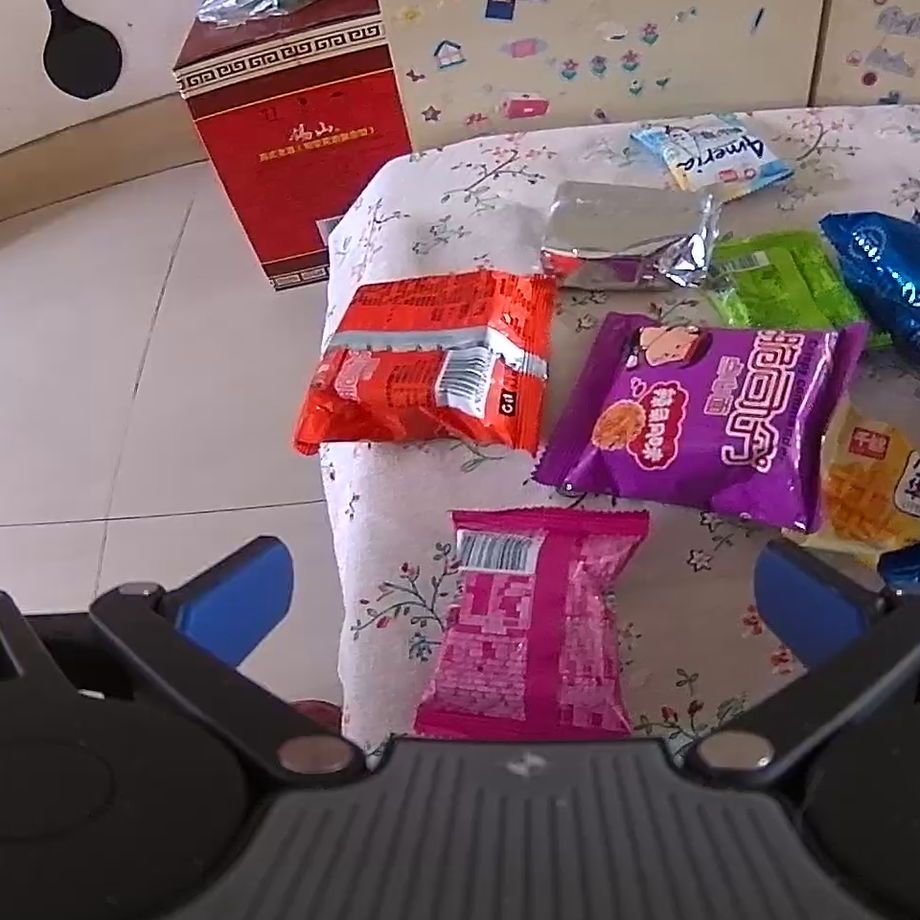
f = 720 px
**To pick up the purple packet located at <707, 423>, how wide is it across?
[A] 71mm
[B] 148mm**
A

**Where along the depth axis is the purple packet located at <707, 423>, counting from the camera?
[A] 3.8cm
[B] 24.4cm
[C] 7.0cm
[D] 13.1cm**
B

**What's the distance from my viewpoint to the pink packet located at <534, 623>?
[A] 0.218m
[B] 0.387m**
A

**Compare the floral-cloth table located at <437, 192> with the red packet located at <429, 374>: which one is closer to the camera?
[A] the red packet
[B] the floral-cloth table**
A

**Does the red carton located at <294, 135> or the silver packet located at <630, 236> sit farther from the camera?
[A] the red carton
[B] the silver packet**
A

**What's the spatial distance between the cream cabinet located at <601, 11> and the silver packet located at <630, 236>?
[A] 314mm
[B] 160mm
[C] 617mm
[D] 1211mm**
B

